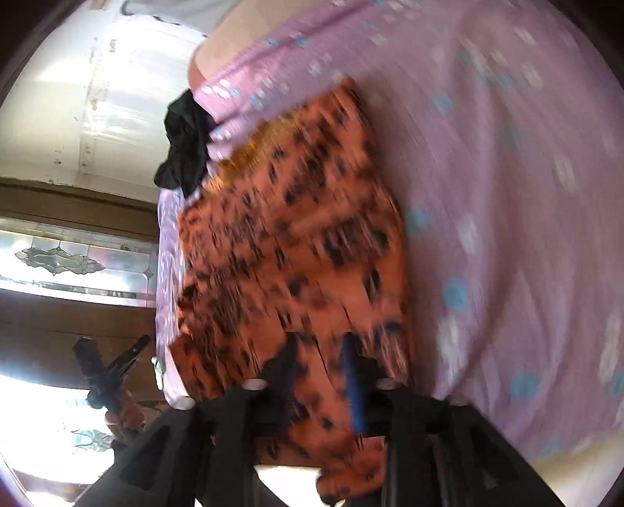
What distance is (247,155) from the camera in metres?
0.371

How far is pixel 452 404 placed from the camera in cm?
6.3

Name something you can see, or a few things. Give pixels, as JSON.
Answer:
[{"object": "stained-glass window", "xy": [66, 261]}]

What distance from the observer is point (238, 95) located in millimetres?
448

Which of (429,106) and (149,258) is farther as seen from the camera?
(149,258)

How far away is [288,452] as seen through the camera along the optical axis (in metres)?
0.227

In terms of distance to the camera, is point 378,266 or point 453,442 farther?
point 378,266

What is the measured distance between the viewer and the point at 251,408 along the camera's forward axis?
68 mm

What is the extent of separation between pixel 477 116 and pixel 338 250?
0.186 meters

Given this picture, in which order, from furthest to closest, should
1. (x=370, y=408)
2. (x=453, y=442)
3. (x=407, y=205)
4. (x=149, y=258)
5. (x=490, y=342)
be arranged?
(x=149, y=258) > (x=407, y=205) > (x=490, y=342) > (x=370, y=408) > (x=453, y=442)

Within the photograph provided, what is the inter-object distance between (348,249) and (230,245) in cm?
20.4

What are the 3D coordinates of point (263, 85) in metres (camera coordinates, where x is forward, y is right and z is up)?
(0.397, -0.116, 0.416)

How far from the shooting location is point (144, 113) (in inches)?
25.04

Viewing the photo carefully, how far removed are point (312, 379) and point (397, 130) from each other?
10.28 inches

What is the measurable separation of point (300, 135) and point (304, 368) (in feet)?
0.915

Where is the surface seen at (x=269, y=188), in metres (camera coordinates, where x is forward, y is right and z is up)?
(0.295, -0.061, 0.112)

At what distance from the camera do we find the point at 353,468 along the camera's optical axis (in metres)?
0.171

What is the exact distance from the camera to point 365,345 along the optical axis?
7.16 inches
